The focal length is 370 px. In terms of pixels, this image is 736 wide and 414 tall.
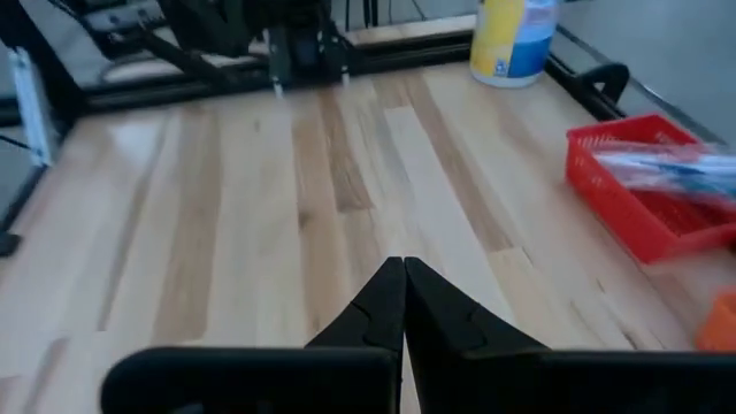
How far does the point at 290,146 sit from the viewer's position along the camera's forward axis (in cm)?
49.3

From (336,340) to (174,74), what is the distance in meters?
0.676

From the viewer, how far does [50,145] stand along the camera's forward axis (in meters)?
0.502

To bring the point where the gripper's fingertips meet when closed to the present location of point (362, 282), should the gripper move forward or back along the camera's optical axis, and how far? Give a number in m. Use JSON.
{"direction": "forward", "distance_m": 0.239}

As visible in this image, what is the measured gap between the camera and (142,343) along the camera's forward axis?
12.53 inches

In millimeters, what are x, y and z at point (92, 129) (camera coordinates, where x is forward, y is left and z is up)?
(549, 411, 118)

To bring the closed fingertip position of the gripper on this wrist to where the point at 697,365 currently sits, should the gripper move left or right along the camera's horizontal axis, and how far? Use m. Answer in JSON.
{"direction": "right", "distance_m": 0.020}

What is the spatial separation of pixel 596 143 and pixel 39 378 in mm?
556

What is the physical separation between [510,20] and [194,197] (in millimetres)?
459

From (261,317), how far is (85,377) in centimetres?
14.5

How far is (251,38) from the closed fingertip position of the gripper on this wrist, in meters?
0.259

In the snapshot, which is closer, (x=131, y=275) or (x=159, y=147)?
(x=131, y=275)

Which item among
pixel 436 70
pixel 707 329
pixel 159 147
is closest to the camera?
pixel 707 329

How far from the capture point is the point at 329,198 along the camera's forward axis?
0.424 metres

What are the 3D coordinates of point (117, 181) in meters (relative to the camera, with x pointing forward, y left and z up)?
(0.465, 0.315, 0.034)

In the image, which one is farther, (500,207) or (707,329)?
(500,207)

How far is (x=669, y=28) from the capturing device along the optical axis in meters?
2.603

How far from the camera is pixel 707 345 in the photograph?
0.278m

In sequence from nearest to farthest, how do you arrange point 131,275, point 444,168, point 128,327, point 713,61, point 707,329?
point 707,329
point 128,327
point 131,275
point 444,168
point 713,61

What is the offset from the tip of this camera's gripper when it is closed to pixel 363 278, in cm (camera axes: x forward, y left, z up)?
(24.1, 1.4, -4.8)

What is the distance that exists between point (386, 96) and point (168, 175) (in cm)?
32.3

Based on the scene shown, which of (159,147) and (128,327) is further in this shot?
(159,147)

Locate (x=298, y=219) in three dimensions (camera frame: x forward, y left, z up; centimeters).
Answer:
(40.5, 7.6, -1.2)

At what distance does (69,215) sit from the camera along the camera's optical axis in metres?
0.428

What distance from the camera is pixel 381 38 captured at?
2.190 feet

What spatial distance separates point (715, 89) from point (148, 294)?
9.524ft

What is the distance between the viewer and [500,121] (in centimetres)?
50.3
